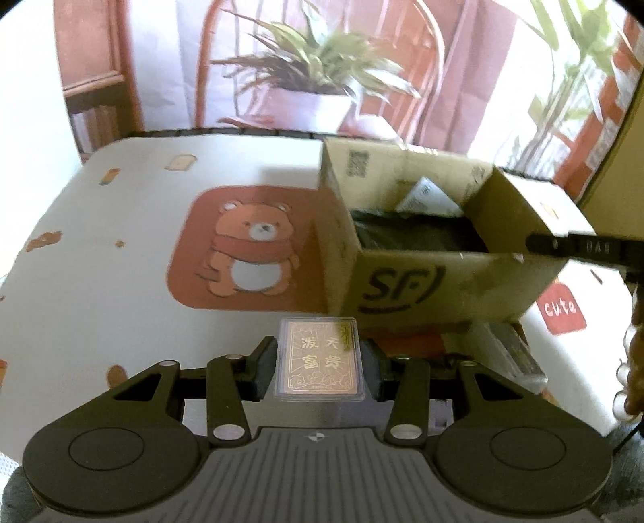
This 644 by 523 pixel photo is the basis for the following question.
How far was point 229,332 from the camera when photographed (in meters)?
0.229

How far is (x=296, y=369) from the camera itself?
0.126 m

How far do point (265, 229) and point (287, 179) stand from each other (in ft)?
0.326

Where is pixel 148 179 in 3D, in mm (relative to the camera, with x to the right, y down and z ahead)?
(-227, -126, 349)

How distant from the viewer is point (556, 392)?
0.214m

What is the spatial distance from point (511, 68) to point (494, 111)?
0.097 meters

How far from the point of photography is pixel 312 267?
0.282 m

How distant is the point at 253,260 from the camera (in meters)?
0.279

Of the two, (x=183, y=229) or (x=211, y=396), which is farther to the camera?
(x=183, y=229)

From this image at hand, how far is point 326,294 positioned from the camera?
0.831 ft

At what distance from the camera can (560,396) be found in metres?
0.211

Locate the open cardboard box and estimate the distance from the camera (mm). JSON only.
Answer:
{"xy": [403, 282], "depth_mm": 175}

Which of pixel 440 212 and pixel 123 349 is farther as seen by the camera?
pixel 440 212

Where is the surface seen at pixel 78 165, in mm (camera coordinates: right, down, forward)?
(-537, -242, 491)

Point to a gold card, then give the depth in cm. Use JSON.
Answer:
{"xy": [318, 356], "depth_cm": 12.9}

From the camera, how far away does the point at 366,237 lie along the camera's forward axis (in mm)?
287

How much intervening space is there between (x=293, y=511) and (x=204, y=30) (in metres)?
0.540

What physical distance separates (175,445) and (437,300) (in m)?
0.183

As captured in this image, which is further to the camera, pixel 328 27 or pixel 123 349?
pixel 328 27
